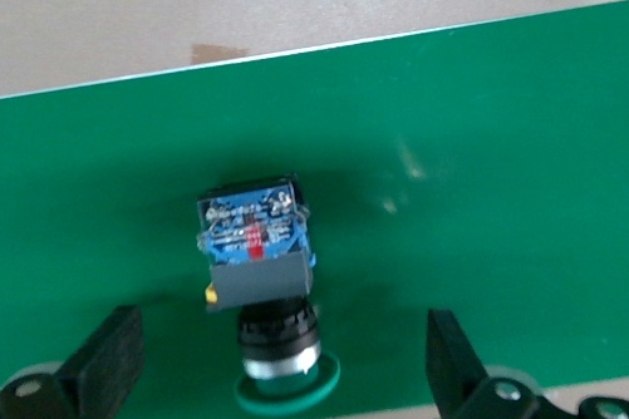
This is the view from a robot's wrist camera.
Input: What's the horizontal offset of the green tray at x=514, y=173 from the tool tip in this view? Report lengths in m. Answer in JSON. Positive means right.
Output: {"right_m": 0.084}
